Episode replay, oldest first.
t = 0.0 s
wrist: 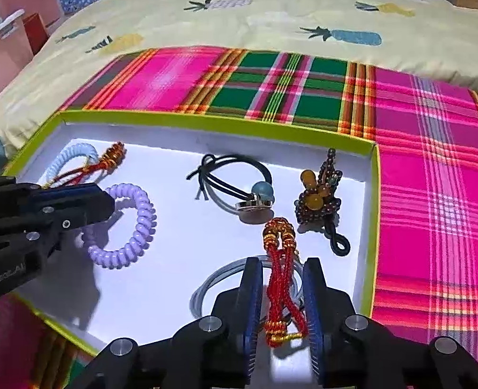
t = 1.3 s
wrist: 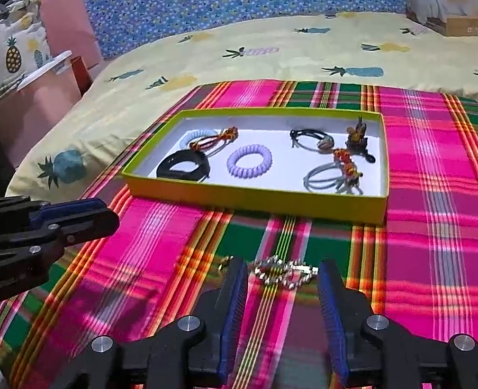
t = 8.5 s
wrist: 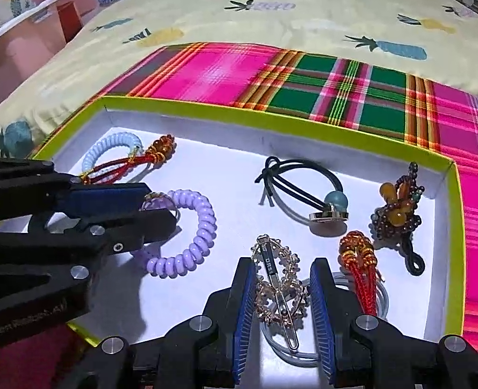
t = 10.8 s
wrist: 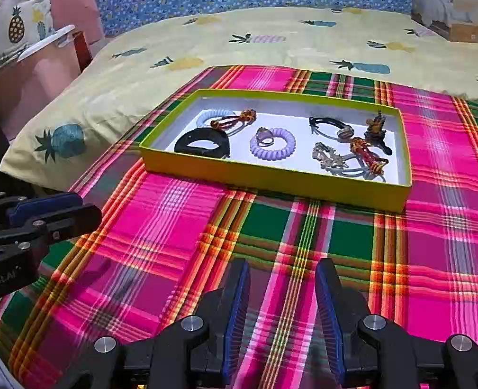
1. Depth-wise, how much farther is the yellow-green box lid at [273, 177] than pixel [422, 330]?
Roughly 0.102m
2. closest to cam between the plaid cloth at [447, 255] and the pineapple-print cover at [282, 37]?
The plaid cloth
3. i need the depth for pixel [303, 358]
Roughly 0.165m
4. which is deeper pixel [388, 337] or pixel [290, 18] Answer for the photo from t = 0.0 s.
Pixel [290, 18]
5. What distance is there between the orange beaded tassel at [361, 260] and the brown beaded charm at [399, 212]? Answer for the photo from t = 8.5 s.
Roughly 0.032m
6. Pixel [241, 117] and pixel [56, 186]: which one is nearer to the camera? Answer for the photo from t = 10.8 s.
Pixel [241, 117]
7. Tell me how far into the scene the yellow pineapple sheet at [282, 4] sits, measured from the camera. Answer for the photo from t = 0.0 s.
Roughly 0.661m
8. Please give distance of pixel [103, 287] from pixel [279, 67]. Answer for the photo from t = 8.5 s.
Roughly 0.249m
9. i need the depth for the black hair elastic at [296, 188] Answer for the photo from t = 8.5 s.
Roughly 0.168m
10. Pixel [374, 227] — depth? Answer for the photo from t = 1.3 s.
Roughly 0.232m
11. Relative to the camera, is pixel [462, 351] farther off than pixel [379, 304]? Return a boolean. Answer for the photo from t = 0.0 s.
False
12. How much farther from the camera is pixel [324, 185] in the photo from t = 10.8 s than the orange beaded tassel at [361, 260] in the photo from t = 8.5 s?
0.128m
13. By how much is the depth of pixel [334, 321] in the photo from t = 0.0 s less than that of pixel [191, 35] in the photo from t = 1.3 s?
1.216m
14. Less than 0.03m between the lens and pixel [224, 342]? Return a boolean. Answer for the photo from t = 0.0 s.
False
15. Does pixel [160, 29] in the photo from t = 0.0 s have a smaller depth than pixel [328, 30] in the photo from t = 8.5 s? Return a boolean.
False
